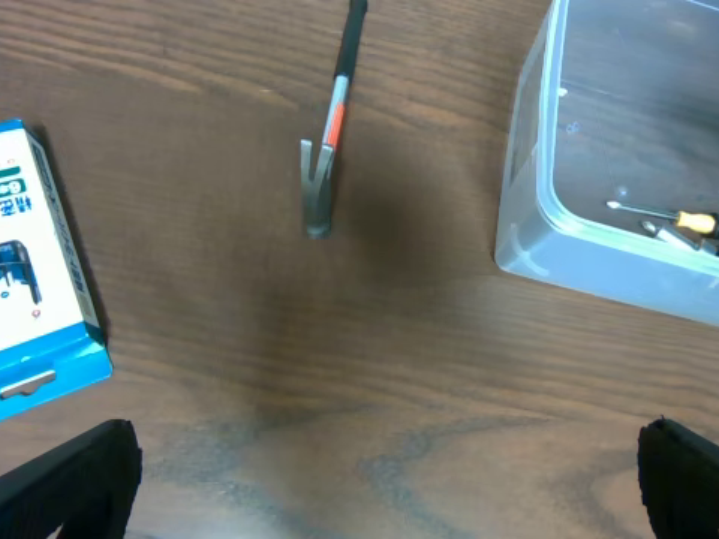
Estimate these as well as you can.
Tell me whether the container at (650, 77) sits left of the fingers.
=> No.
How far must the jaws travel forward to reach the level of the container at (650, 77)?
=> About 33.3 centimetres.
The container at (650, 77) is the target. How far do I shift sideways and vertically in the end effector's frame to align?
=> Right 19.0 centimetres / up 4.2 centimetres.
